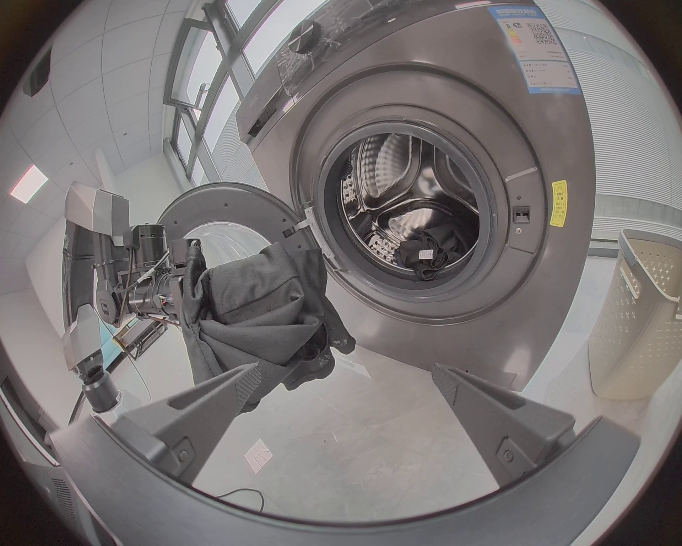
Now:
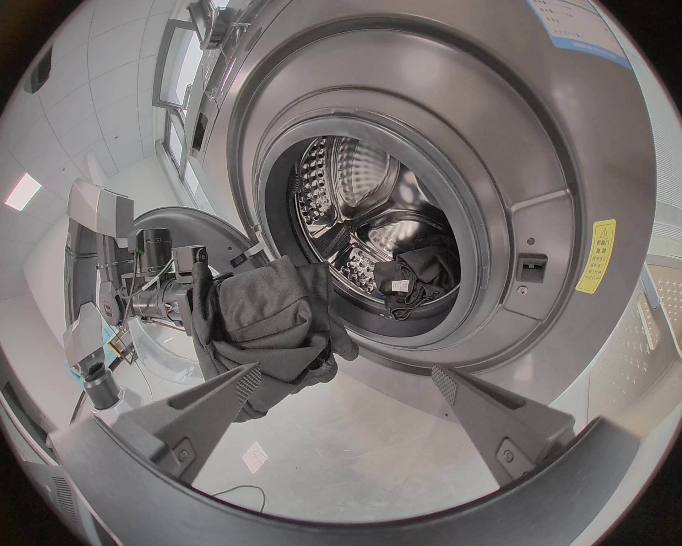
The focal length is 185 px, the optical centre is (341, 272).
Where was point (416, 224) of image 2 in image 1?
[430, 211]
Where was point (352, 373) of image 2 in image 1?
[373, 347]
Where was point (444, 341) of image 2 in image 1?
[468, 283]
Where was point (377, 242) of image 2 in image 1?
[395, 229]
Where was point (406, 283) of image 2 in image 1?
[431, 251]
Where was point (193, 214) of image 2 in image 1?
[251, 190]
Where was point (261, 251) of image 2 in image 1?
[308, 226]
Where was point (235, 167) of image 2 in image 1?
[298, 151]
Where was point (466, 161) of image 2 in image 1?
[479, 153]
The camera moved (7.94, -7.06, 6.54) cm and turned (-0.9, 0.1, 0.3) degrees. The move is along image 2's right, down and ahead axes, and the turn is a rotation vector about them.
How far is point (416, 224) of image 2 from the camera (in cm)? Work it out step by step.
In image 1: (430, 211)
Lens distortion: too large to triangulate
Depth: about 43.0 cm
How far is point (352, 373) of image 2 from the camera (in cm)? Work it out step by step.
In image 1: (373, 347)
Lens distortion: too large to triangulate
Depth: about 52.3 cm
